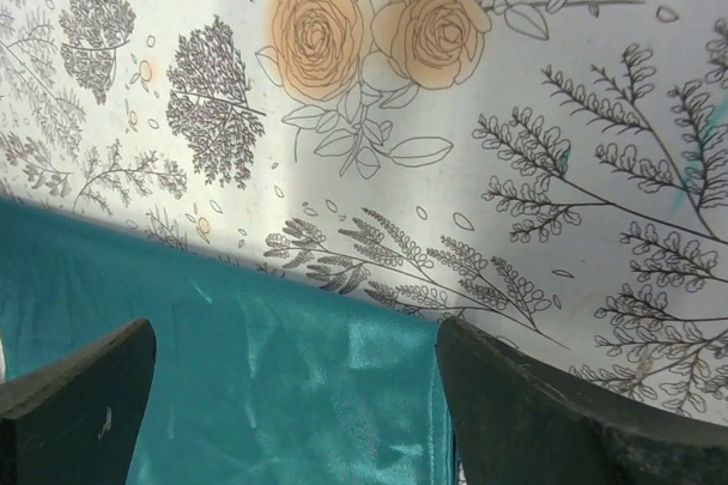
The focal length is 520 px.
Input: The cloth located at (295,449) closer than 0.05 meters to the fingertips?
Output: no
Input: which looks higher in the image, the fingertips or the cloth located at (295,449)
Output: the fingertips
